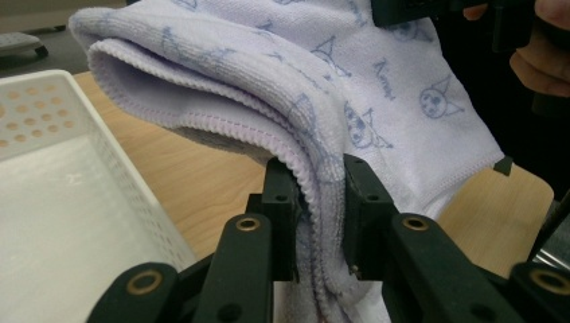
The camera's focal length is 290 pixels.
Farther one, the surface at x=46, y=175 or the surface at x=371, y=49? Format: JSON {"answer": "surface at x=46, y=175"}
Farther one, the surface at x=420, y=113 or the surface at x=397, y=277? Format: JSON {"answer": "surface at x=420, y=113"}
Farther one, the surface at x=360, y=257 or the surface at x=58, y=269? Format: JSON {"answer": "surface at x=58, y=269"}
